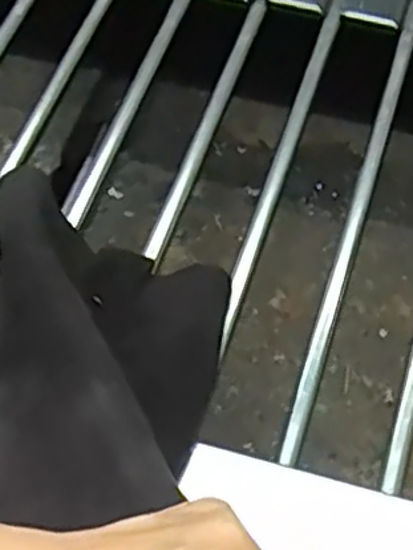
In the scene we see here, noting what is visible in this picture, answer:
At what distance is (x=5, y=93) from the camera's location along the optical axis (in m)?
0.840

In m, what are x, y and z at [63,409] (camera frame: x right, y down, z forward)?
(-0.061, 0.058, 0.344)

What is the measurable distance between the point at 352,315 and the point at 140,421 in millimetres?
448

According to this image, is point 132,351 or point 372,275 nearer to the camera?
point 132,351

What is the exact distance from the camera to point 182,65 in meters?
0.812

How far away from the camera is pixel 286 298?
0.740 metres

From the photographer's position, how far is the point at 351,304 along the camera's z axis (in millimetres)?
745

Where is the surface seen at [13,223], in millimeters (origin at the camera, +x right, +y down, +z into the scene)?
(-109, -29, 462)

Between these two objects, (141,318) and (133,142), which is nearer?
(141,318)

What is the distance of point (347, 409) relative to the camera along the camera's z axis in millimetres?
683

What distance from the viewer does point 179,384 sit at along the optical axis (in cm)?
44.3

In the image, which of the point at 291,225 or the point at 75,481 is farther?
the point at 291,225

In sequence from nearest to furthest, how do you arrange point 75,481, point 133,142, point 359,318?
1. point 75,481
2. point 359,318
3. point 133,142

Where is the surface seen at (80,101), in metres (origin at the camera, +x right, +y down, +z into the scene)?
(-0.130, -0.180, 0.843)

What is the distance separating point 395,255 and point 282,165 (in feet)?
0.726

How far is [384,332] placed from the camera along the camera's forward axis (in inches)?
28.06

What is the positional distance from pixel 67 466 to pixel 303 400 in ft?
0.661

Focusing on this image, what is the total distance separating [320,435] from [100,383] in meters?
0.390

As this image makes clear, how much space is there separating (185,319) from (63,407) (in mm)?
145

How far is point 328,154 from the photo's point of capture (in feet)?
2.716

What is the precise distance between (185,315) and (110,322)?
5.0 centimetres

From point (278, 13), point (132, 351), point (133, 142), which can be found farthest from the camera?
point (133, 142)

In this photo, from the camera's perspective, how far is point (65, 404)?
34.5 cm
